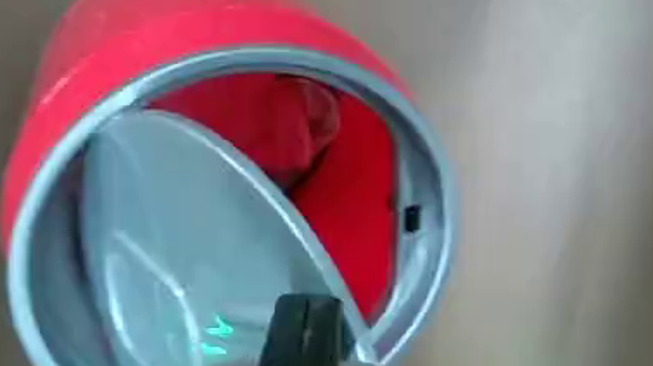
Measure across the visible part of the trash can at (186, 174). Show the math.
Real span ≈ 15.8 cm
Edge pixels: (0, 205), (432, 135)
Span in pixels = √((432 − 0)² + (205 − 135)²) = 438 px
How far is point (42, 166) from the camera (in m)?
0.219
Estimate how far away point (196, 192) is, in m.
0.193
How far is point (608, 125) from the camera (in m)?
0.558
